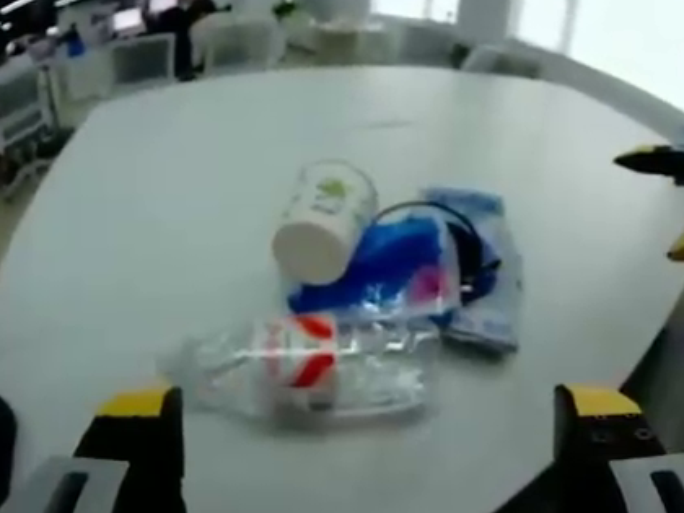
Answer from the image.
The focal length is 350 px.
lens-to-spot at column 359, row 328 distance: 24.4cm.
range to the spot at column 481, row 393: 21.8cm.
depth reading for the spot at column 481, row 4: 231.4cm.
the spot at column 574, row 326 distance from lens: 26.2cm.
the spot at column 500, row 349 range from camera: 23.6cm.
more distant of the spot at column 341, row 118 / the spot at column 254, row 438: The spot at column 341, row 118.
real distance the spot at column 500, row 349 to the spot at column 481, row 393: 3.9cm.
